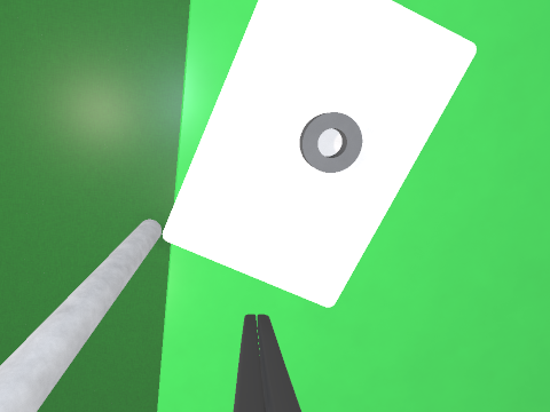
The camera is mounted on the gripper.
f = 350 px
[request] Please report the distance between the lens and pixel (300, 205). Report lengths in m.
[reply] Pixel (300, 205) sits about 0.419 meters away.
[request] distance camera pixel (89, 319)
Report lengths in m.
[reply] It's roughly 0.681 meters from the lens.
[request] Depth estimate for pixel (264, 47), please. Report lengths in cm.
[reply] That's 37.3 centimeters.
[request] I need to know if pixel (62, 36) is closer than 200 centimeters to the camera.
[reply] Yep.
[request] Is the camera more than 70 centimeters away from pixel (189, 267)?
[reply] Nope.
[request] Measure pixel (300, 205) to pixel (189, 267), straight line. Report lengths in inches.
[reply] Estimated: 6.2 inches.
